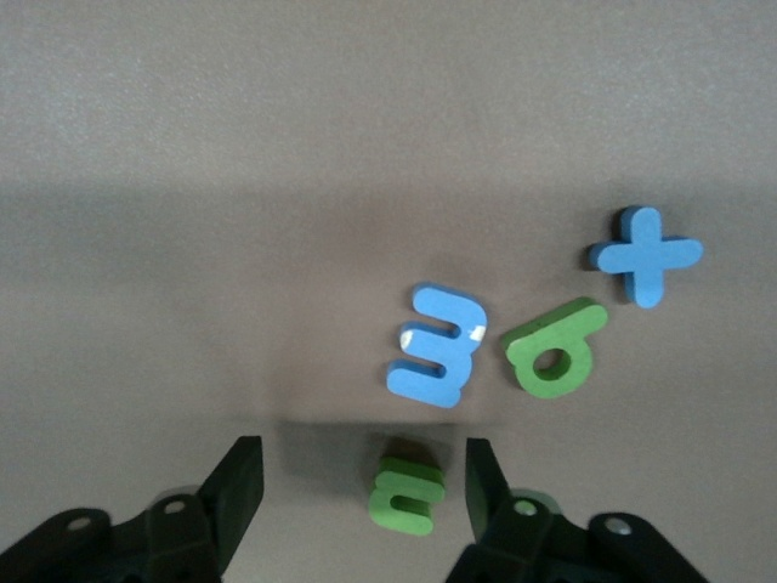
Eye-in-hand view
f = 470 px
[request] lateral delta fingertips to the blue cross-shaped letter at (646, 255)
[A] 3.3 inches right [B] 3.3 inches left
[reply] [A] 3.3 inches right
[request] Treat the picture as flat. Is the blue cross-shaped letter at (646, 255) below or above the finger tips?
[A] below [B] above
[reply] [B] above
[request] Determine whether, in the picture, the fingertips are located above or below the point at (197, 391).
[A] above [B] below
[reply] [B] below
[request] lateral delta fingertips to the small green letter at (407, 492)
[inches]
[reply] 0.6 inches right.
